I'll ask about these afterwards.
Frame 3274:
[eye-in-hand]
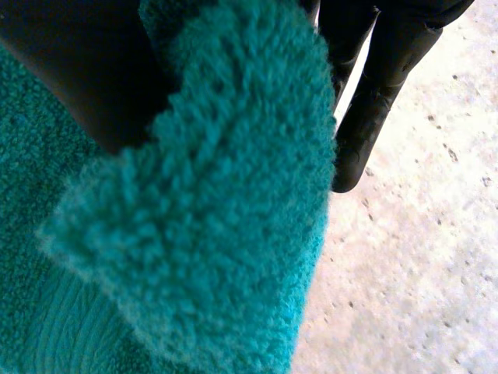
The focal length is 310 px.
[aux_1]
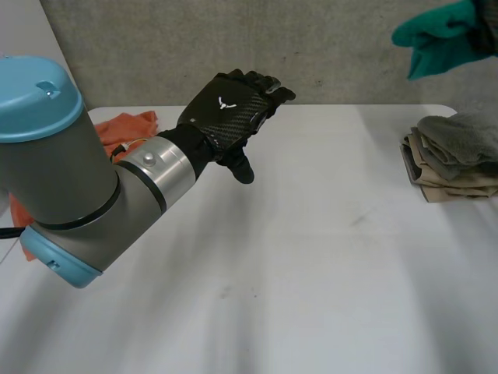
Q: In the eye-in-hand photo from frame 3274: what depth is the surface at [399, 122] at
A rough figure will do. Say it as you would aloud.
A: fifty-seven centimetres
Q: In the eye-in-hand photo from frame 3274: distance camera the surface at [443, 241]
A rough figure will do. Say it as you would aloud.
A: fifty centimetres
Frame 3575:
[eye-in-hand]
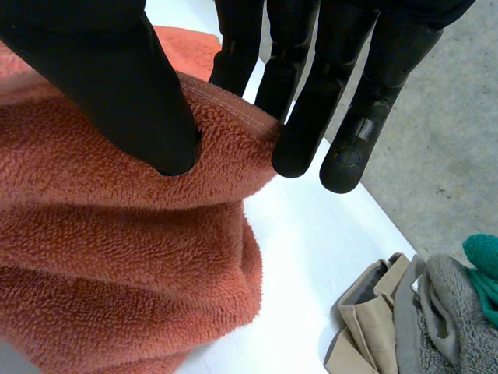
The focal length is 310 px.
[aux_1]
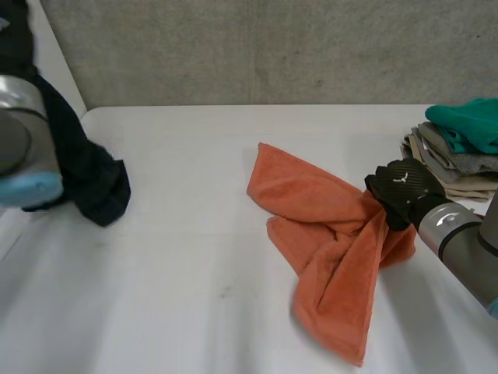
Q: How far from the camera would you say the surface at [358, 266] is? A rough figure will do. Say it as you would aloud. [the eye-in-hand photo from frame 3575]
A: thirty-eight centimetres
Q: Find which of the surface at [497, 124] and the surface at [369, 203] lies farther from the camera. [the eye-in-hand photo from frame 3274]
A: the surface at [497, 124]
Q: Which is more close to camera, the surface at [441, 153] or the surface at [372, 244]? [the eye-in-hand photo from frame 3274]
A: the surface at [372, 244]
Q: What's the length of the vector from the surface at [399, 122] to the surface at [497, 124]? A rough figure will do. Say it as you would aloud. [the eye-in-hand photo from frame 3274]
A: twenty-one centimetres
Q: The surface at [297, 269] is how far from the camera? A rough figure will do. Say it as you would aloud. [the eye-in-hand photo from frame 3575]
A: twenty-nine centimetres
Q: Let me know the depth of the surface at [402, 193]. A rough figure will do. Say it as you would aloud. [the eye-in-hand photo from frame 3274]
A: fifty-three centimetres
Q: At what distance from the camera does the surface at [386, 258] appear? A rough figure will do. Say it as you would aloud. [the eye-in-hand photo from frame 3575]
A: forty-seven centimetres
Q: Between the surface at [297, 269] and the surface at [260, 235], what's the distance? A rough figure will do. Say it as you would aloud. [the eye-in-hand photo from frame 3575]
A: five centimetres
